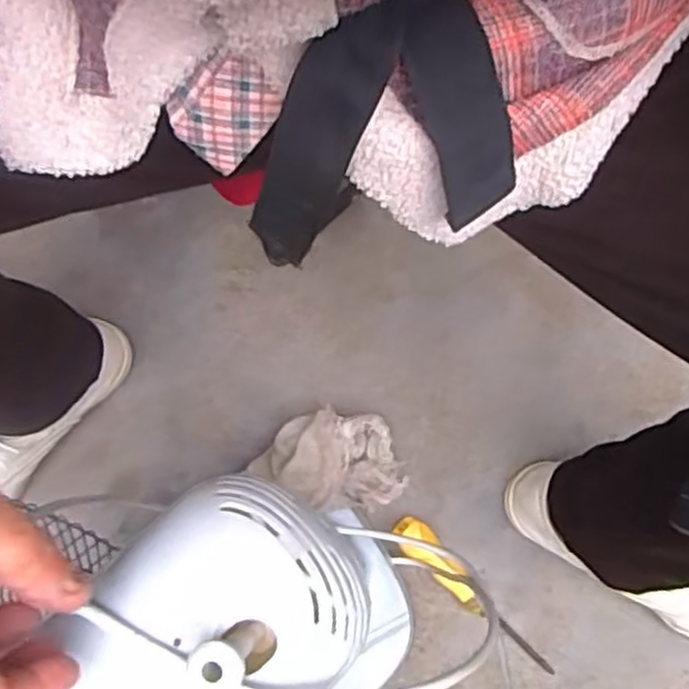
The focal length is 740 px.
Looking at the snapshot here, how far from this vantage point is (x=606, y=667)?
25.05 inches

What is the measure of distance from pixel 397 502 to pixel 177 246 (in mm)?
320

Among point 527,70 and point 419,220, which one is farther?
point 419,220

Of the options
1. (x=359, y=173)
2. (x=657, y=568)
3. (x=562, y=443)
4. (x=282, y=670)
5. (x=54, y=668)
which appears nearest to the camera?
(x=54, y=668)

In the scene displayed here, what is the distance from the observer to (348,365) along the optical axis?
694mm

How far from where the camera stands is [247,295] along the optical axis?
71.0 cm

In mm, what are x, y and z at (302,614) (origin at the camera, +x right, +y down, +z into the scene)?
(-16, 103, 278)

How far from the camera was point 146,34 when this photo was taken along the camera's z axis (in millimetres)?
284

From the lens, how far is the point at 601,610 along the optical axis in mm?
645

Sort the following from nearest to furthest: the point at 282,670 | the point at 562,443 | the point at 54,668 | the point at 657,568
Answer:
the point at 54,668 → the point at 282,670 → the point at 657,568 → the point at 562,443

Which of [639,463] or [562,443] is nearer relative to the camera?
[639,463]

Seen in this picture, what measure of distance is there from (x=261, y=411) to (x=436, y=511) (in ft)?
0.600

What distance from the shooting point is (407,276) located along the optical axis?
716 mm

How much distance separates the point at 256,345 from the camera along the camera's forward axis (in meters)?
0.698

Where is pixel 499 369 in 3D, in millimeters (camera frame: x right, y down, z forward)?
(147, 24, 704)

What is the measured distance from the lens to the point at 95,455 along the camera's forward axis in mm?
672

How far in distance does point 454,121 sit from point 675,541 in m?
0.333

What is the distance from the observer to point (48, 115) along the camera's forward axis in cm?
33.1

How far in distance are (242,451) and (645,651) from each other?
0.403 m

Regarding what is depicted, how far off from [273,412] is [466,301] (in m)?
0.212

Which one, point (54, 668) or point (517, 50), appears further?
point (517, 50)

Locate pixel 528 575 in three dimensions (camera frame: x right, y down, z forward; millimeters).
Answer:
(164, 206, 650)

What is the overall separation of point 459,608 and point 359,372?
231mm
